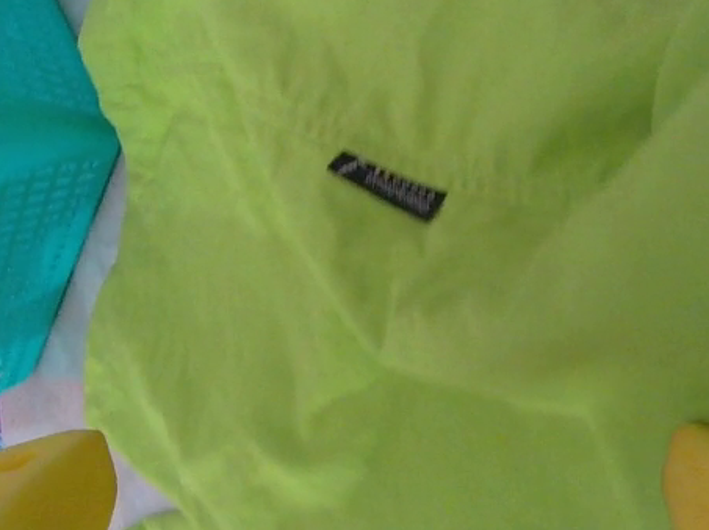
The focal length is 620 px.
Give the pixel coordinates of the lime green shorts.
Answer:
[398,321]

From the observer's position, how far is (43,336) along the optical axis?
47.8cm

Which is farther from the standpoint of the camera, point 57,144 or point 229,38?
point 57,144

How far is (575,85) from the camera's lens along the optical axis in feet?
0.505

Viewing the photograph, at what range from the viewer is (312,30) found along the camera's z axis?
0.218 meters

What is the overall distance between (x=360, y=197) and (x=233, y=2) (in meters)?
0.102

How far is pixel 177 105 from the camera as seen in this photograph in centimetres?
30.3

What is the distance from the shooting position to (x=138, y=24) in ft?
0.989

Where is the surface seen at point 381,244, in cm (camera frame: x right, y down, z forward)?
(0.9, -0.7, 20.2)

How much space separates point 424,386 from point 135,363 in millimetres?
178

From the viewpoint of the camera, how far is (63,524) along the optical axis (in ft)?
0.278

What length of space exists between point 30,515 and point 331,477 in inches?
6.08

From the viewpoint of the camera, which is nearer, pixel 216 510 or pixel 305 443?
pixel 305 443

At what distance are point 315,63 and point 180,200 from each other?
0.132 meters

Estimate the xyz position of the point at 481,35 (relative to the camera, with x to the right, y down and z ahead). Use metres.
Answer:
(0.037, -0.067, 0.174)

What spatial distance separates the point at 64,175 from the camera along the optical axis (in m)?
0.348

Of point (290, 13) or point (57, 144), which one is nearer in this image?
point (290, 13)

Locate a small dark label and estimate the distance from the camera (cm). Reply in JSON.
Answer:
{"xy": [385, 183], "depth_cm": 20.1}

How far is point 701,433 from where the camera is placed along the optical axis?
0.084 meters
